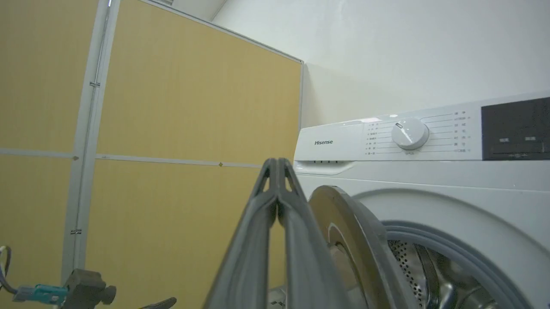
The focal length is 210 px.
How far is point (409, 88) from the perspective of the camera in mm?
645

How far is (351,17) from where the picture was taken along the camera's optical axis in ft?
2.694

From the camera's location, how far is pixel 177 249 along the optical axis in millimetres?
741

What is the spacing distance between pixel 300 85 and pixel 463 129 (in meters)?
0.804

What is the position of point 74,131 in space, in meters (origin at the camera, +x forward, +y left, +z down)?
(0.576, 0.566, -0.066)

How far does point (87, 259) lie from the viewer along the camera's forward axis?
589 mm

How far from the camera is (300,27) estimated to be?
1.052 meters

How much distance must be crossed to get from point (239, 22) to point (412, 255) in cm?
179.7

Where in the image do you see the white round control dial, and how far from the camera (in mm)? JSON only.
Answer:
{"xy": [410, 133], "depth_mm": 353}

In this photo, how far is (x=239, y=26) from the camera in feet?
5.267

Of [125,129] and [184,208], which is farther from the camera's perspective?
[184,208]

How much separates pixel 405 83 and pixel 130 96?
87.1 cm

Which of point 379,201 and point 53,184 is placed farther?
point 53,184

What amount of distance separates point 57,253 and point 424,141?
0.932 meters

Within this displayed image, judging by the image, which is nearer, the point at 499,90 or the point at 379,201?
the point at 379,201

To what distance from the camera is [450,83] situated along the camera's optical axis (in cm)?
55.8

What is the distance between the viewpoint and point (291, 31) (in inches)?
43.71

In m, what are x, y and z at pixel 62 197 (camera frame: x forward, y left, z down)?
(0.561, 0.591, 0.121)
